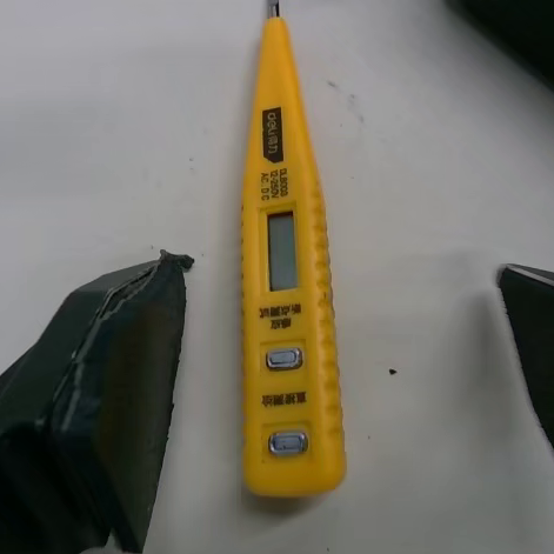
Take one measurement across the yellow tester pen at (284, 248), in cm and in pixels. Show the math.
Physical size ≈ 1.8 cm
Edge pixels: (242, 248), (327, 248)
Size in pixels = 327 − 242 = 85 px
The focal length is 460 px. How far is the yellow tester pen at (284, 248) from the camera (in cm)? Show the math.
Distance from the camera = focal length × physical size ÷ size in pixels = 460 × 1.8 ÷ 85 = 9.7 cm
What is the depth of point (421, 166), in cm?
11.6
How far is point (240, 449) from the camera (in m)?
0.091
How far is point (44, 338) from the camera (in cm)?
6.3
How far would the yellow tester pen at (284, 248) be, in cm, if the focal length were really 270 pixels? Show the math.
Distance from the camera = focal length × physical size ÷ size in pixels = 270 × 1.8 ÷ 85 = 5.7 cm
